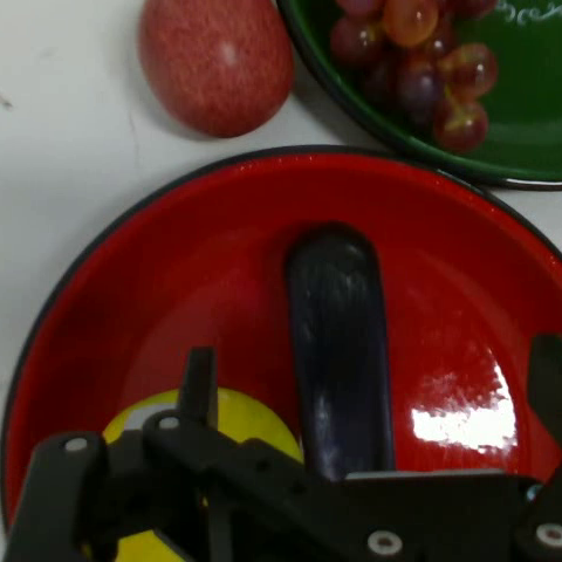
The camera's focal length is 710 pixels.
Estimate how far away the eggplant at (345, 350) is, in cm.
26.4
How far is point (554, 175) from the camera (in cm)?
26.9
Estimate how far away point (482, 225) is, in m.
0.269
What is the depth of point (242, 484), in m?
0.110
